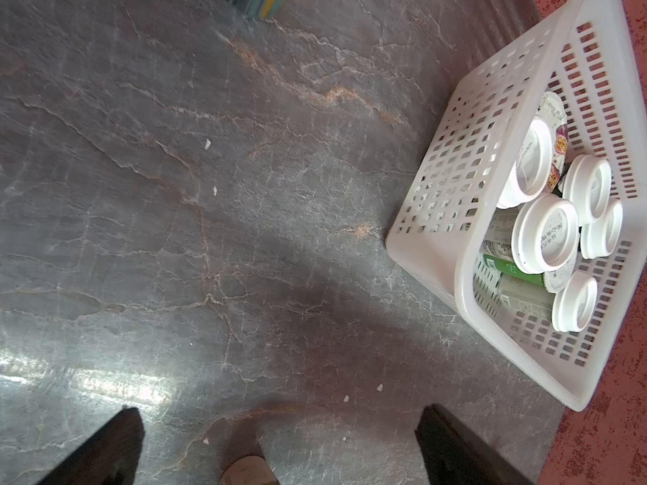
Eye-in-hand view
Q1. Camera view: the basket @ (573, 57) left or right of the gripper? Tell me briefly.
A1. Right, as far as I can tell.

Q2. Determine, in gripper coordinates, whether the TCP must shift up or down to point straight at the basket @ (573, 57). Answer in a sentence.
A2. Go up.

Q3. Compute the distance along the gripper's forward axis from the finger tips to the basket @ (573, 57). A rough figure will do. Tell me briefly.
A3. 242 mm in the pointing direction.

